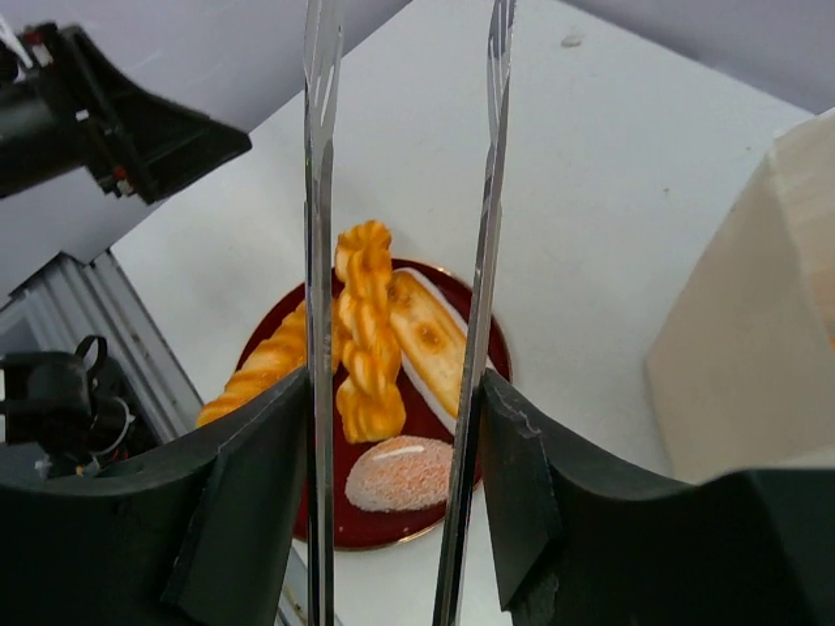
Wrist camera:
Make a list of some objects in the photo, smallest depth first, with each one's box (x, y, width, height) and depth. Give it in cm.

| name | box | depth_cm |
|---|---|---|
| beige box | [646, 110, 189, 373] | 26.6 |
| pink oval bread | [346, 436, 107, 75] | 43.9 |
| dark red plate | [237, 260, 273, 290] | 47.9 |
| yellow twisted bread | [335, 220, 71, 223] | 49.1 |
| yellow oblong pastry | [389, 269, 78, 165] | 49.4 |
| yellow twisted bread | [197, 301, 150, 125] | 53.1 |

